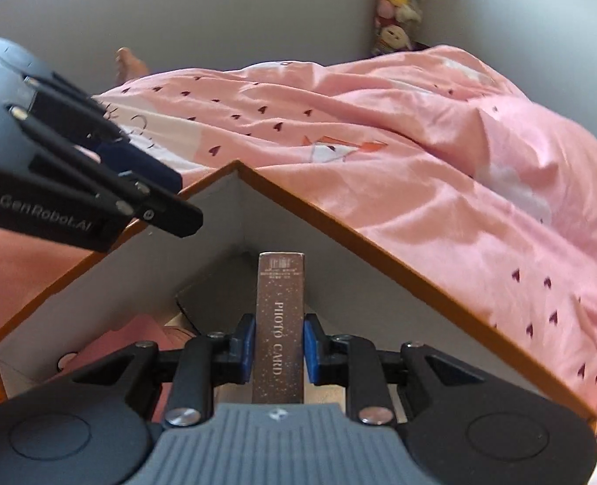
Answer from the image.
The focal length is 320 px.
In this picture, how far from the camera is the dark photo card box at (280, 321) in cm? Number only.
12.0
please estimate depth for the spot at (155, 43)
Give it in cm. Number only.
90.3
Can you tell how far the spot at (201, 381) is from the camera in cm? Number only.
6.5
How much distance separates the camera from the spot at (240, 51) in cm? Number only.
112.0
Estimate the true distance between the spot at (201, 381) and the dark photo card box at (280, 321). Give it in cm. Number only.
5.6
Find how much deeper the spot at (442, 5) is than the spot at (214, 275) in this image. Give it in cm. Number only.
91.8
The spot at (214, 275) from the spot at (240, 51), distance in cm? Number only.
119.2
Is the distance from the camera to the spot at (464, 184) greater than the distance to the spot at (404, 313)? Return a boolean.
True
